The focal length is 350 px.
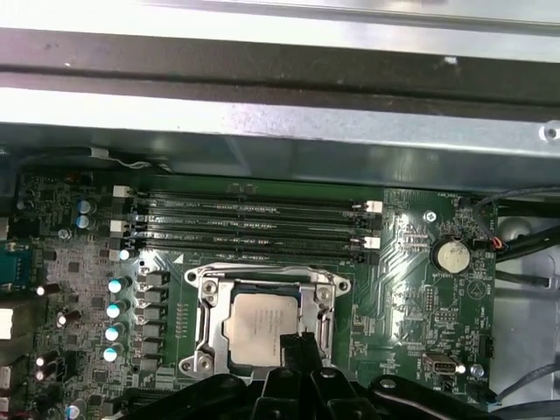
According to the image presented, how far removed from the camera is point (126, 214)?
203 mm

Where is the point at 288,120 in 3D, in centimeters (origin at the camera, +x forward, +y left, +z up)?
(6.8, -0.2, 1.8)

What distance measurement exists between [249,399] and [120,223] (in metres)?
0.135

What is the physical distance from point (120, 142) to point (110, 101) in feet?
0.309

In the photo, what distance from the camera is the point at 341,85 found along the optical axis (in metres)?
0.067

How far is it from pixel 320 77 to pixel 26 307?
0.218 metres

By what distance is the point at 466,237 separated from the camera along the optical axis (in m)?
0.218

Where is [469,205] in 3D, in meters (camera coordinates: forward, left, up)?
(0.218, -0.121, 0.005)

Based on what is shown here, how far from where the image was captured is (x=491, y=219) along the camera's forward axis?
8.56 inches

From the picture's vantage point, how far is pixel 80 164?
0.644ft

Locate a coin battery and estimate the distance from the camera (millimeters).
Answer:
(452, 254), 212 millimeters

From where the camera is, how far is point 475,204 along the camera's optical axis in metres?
0.207

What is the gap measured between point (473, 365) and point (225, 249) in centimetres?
17.2

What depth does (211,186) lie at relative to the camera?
0.216m

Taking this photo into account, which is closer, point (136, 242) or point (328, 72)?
point (328, 72)

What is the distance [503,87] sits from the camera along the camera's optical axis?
6.7 cm

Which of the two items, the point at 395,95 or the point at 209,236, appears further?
the point at 209,236
